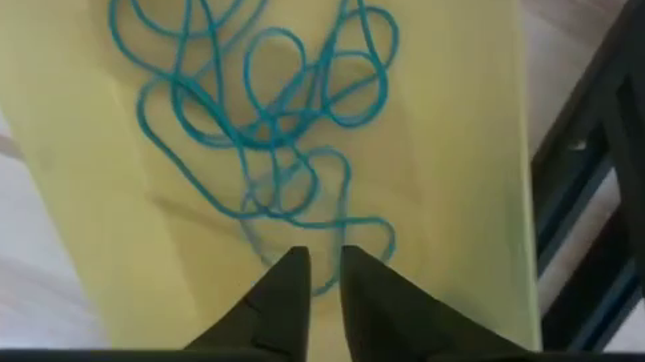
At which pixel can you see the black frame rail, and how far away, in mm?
(637,157), 161 mm

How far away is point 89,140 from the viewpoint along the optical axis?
6.42 inches

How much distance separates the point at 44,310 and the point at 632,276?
278 millimetres

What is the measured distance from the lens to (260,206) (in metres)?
0.185

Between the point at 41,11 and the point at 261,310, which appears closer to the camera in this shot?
the point at 261,310

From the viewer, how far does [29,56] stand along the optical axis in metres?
0.150

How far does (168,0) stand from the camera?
15.5cm

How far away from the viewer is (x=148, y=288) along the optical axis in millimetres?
187

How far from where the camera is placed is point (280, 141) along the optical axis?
0.583 ft

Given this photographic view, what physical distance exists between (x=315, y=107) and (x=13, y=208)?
0.129 metres

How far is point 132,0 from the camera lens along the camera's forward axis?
15.2 cm

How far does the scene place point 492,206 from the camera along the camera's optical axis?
0.208 m

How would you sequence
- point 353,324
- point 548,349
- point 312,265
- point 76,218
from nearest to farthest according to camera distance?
1. point 353,324
2. point 76,218
3. point 312,265
4. point 548,349

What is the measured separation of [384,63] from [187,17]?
0.078m

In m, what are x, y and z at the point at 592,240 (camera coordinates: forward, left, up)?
(0.223, -0.131, -0.029)

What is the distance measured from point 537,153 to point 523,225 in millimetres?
36

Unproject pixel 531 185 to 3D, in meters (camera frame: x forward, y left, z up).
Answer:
(0.204, -0.093, -0.002)

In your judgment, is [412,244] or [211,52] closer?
[211,52]
